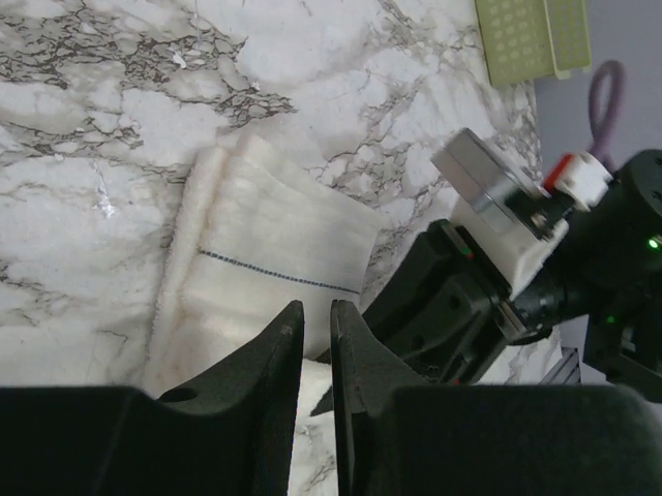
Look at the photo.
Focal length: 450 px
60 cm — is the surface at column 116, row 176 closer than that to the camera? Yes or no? Yes
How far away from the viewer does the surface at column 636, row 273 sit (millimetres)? Depth: 235 mm.
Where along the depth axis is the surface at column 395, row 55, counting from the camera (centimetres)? Its depth is about 42.8 cm.
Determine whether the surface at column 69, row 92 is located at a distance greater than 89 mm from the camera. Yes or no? Yes
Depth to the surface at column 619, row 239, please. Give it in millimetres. Its depth is about 228 mm.
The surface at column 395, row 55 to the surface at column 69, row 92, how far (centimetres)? Approximately 30.3 cm.
